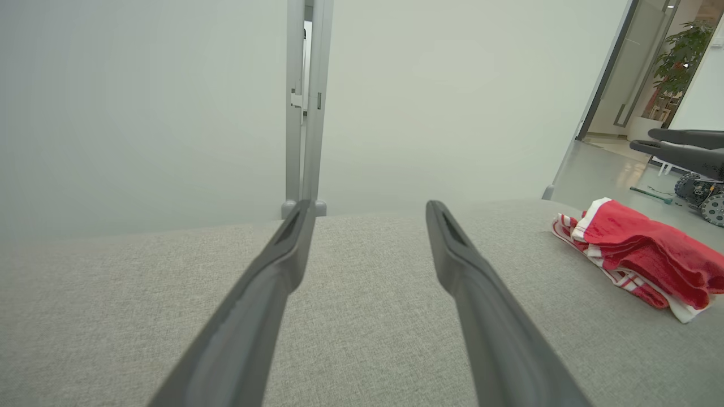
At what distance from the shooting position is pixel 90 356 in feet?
0.572

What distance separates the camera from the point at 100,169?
1.643 ft

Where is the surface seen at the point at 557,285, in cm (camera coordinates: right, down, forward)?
(22.3, 10.5, 30.8)

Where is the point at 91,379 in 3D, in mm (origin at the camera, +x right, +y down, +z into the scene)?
(-172, 118, 162)

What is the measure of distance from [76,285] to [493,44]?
0.870 metres

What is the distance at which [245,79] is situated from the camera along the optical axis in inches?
20.90

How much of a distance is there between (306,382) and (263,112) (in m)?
0.515

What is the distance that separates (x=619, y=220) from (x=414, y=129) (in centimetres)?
45.8

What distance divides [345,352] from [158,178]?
0.547 m

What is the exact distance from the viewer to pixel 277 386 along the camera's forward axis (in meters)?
0.176

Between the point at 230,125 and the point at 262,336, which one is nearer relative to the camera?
the point at 262,336

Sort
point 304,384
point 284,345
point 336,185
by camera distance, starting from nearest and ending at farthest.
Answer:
point 304,384 < point 284,345 < point 336,185

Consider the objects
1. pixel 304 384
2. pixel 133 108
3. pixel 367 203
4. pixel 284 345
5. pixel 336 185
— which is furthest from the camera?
pixel 367 203

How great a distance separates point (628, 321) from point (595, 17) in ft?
2.988

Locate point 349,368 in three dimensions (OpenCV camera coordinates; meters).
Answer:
(-0.009, 0.124, 0.193)

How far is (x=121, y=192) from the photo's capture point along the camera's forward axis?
0.531m

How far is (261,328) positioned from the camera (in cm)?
6.4

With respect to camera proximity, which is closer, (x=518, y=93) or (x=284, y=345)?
(x=284, y=345)

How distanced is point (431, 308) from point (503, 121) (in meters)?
0.734

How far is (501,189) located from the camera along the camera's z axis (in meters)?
0.939

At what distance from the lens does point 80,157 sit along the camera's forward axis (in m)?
0.480

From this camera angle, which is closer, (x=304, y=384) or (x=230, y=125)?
(x=304, y=384)

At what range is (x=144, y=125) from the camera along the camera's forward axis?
0.498 metres
